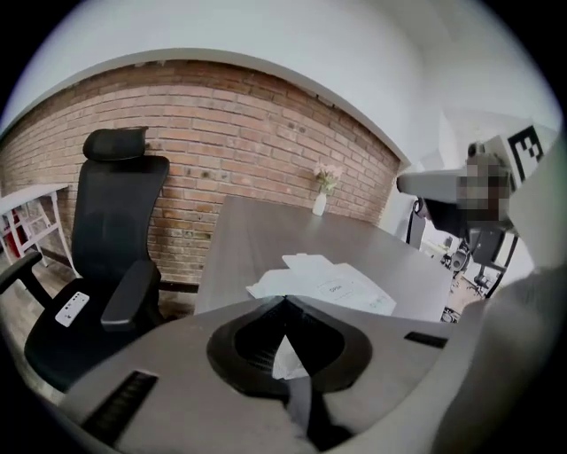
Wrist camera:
<question>Compared with point (174, 215), is point (383, 246) closer to the camera? Reply YES or NO.</question>
<answer>YES.</answer>
<question>what is distance between point (206, 293) and point (322, 245)
In cm, please.</question>
<answer>Roughly 32.6 centimetres.</answer>
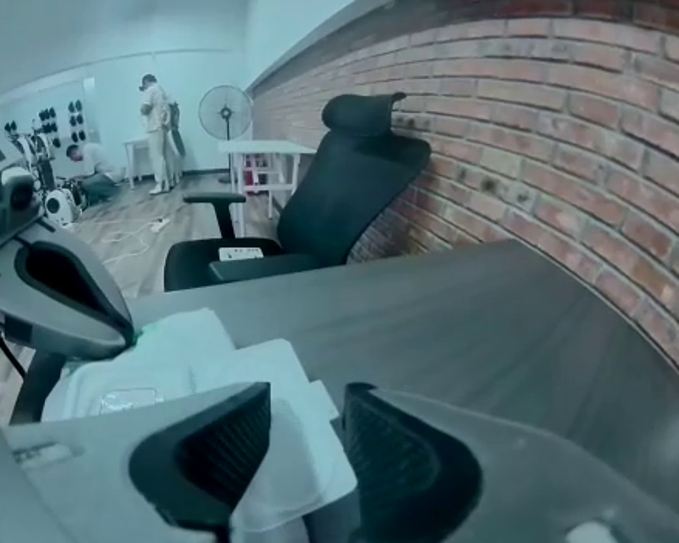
<question>Compared with point (508, 330), is point (156, 126) closer to the camera? Reply YES or NO.</question>
<answer>NO.</answer>
<question>what is distance between point (379, 161) and point (447, 331)
In cm, please.</question>
<answer>Roughly 64.4 centimetres.</answer>
